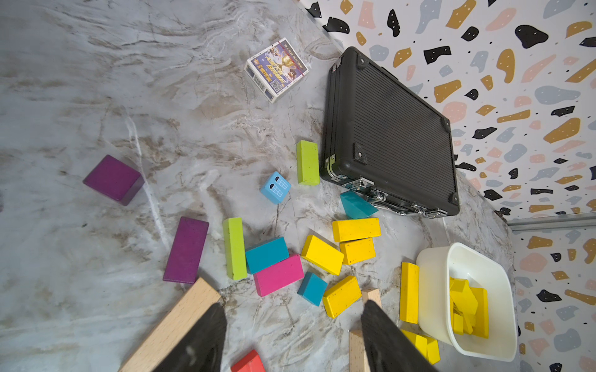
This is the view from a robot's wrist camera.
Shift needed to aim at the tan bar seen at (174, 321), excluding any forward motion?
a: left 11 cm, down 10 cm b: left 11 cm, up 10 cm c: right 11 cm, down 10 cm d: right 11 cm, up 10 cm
a
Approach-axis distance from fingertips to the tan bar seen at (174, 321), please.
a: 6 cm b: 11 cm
a
